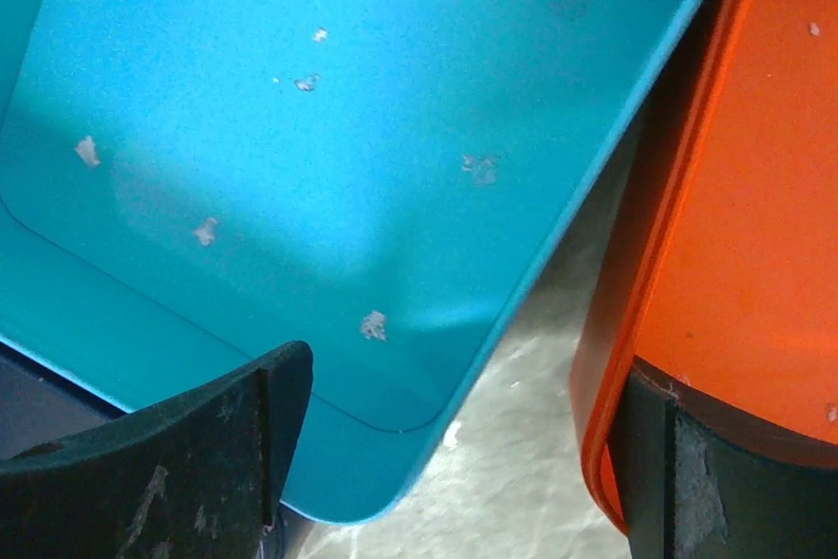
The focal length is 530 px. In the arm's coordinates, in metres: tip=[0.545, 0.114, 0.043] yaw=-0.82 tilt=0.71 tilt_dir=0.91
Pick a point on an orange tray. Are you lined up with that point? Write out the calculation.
Orange tray: at (787, 289)
Where the gripper would land if lowered straight down: (466, 332)
Error right in the image ≈ 0.099 m
Error up in the image ≈ 0.017 m
Image right, in the arm's axes = (cos(yaw), sin(yaw)) = (cos(-0.82), sin(-0.82)) = (0.682, -0.731)
Image up, in the arm's axes = (-sin(yaw), cos(yaw)) = (0.731, 0.682)
Move = error right × image right + error up × image up = 0.099 × (0.682, -0.731) + 0.017 × (0.731, 0.682) = (0.080, -0.061) m
New position = tip + move = (0.545, 0.114) + (0.080, -0.061) = (0.625, 0.053) m
Length of the move = √(0.080² + (-0.061)²) = 0.101 m
Lined up (within 0.02 m)? 0.101 ≥ 0.02, so no
